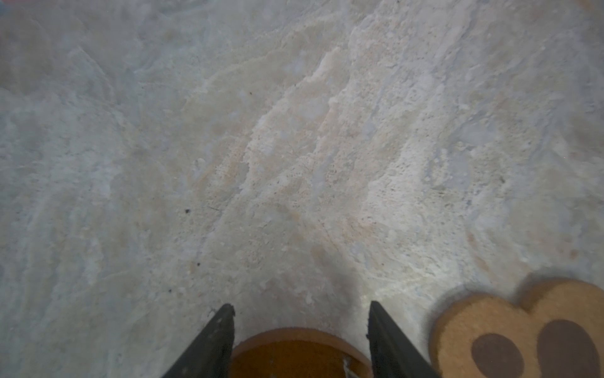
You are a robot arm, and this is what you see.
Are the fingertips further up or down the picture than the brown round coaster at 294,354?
up
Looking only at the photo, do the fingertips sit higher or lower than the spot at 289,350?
higher
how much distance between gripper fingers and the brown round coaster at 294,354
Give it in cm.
1.6cm
